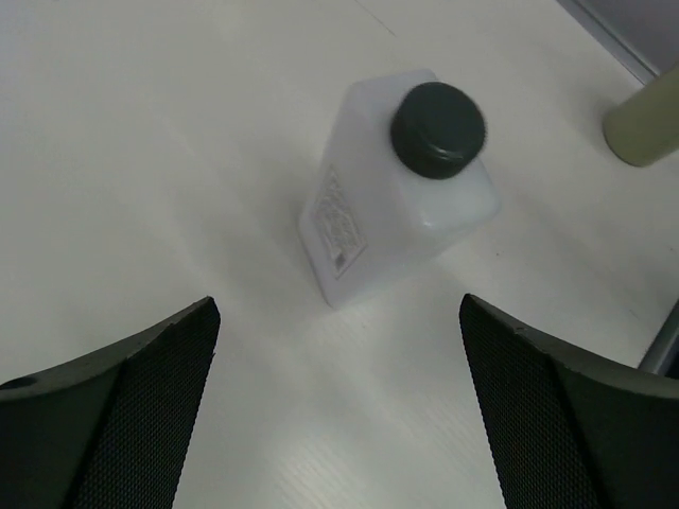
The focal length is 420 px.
(1) Need depth of point (98, 189) from the camera. [inches] Roughly is fine. Format: JSON
Solution: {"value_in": 12}
(2) Is the cream bottle located at (646, 121) nearer the camera than point (371, 416) is? Format: JSON
Solution: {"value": false}
(3) Looking at this photo, what's the depth of point (589, 70) in inches? Roughly is fine. Format: JSON
Solution: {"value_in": 18}
(4) What's the distance to point (158, 255) from the camera position in inches? Roughly is fine. Format: JSON
Solution: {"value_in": 11}
(5) Camera distance of point (540, 135) in inches? Roughly is fine. Format: JSON
Solution: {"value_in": 16}
